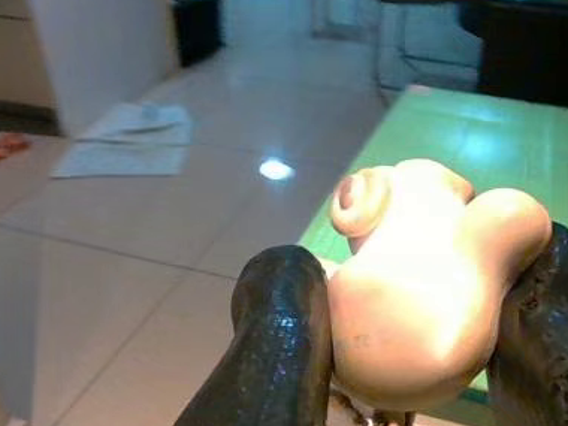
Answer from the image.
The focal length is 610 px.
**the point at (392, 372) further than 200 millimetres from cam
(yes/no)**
No

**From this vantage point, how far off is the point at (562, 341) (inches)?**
About 2.6 inches.

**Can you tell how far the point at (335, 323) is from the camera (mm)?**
It's about 88 millimetres away.

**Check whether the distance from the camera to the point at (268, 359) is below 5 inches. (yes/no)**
Yes

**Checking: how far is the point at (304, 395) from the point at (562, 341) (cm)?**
The distance is about 3.0 centimetres.

